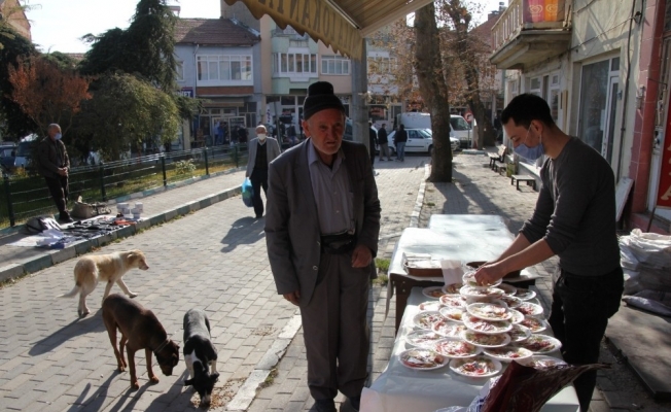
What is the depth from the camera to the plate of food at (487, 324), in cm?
283.2
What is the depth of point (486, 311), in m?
2.959
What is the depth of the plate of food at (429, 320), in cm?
307.0
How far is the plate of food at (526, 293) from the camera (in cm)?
335.1
